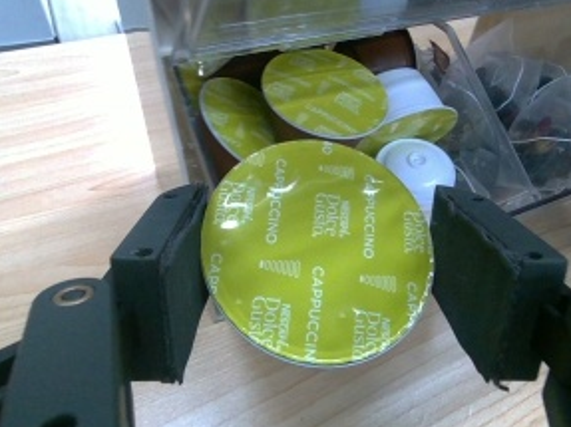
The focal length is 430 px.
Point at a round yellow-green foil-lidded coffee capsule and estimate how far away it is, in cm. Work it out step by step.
Position in the image: (317, 247)
Opposite edges: (233, 170), (400, 337)
Span in the image = sqrt((400 - 233)**2 + (337 - 170)**2) = 236 px
True span ~ 4.8 cm
Depth = focal length * true span / span in the image = 430 * 4.8 / 236 = 8.7 cm
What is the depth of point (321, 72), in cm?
17.9
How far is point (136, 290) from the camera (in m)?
0.072
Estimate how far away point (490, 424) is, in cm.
19.3
